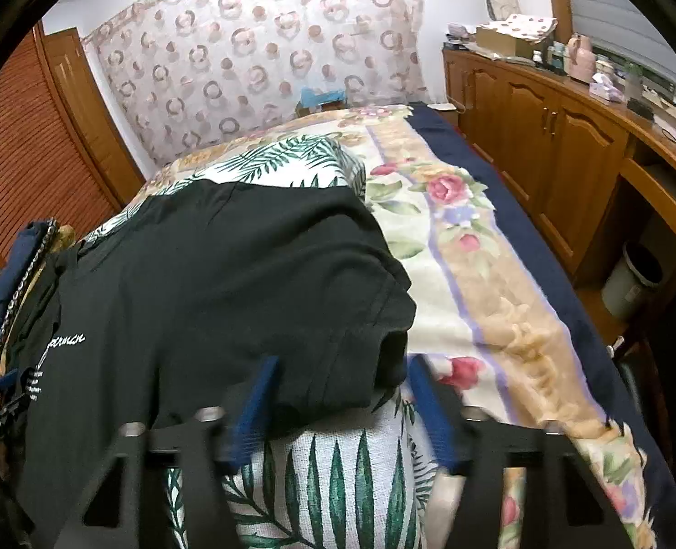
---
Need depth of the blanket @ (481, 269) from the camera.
0.480 meters
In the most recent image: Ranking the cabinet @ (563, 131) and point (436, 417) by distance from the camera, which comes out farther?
the cabinet @ (563, 131)
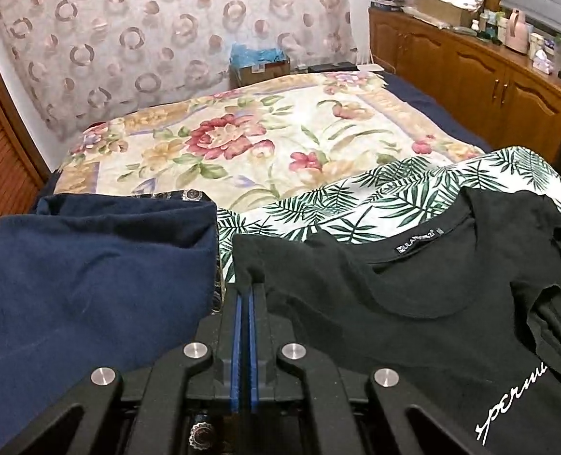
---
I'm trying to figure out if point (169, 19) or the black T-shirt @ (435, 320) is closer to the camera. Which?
the black T-shirt @ (435, 320)
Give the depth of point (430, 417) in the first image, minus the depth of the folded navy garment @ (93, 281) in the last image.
-0.065 meters
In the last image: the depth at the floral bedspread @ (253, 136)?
0.867 meters
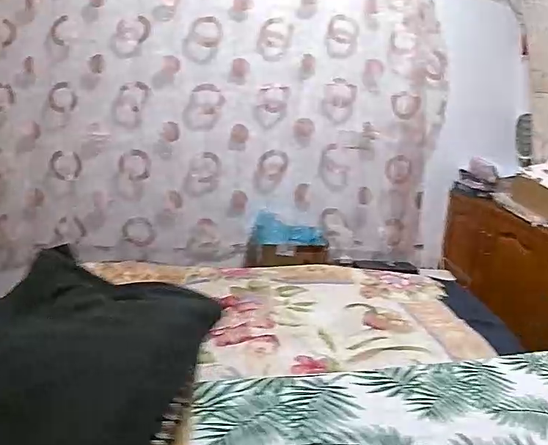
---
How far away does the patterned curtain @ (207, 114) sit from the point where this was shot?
1.949 meters
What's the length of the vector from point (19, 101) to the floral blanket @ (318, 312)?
1.571 meters
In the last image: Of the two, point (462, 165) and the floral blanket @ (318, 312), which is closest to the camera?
the floral blanket @ (318, 312)
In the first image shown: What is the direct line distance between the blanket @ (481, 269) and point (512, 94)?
1.018 meters
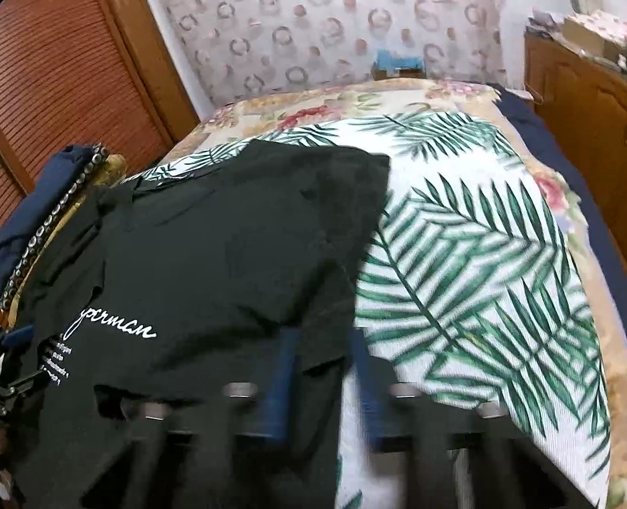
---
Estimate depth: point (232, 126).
1.138 meters
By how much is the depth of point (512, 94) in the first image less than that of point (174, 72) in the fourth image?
0.722 meters
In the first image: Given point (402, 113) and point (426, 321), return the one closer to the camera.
point (426, 321)
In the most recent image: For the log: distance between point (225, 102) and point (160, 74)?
0.564 meters
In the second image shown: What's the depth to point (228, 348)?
0.081 meters
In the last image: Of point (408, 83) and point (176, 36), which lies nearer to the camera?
point (408, 83)
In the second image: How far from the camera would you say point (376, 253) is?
0.247 meters
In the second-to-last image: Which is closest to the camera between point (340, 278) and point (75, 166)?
point (340, 278)
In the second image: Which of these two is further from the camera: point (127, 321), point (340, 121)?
point (340, 121)
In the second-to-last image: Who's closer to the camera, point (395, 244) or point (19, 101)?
point (19, 101)
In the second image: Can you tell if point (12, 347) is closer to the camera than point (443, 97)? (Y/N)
Y
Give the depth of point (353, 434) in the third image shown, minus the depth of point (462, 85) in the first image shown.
-0.977 meters
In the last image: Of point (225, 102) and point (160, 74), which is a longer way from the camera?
point (225, 102)
